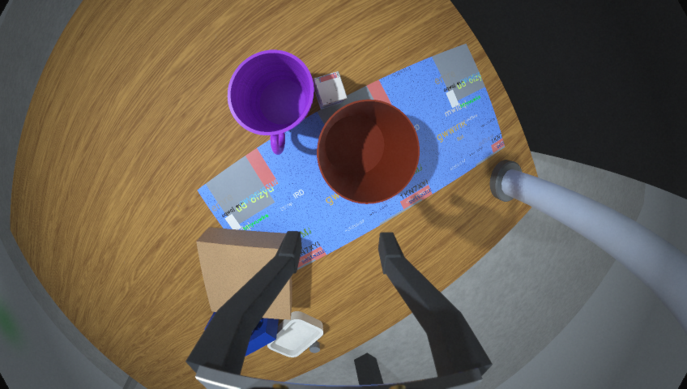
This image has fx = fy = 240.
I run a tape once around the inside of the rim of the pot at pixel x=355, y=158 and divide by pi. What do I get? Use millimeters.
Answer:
123 millimetres.
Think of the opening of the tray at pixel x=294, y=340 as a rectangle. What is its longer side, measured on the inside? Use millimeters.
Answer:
122 millimetres.
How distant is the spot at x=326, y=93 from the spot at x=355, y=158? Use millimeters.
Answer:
126 millimetres.
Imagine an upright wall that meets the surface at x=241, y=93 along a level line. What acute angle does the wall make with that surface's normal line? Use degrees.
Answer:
88°.
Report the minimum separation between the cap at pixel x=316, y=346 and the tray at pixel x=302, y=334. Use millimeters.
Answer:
10 millimetres.
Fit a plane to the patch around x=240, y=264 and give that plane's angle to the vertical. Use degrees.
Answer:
90°.
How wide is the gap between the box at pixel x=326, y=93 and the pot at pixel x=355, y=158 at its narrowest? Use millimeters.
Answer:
13 millimetres.
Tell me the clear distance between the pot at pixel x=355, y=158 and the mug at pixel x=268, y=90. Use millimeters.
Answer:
24 millimetres.
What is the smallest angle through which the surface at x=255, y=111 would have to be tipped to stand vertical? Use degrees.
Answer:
7°.
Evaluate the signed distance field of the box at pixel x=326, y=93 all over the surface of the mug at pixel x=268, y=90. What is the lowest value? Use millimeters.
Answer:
5 millimetres.
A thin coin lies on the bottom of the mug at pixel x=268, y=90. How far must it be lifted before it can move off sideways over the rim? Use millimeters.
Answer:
119 millimetres.
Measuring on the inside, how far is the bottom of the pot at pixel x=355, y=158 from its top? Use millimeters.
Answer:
105 millimetres.
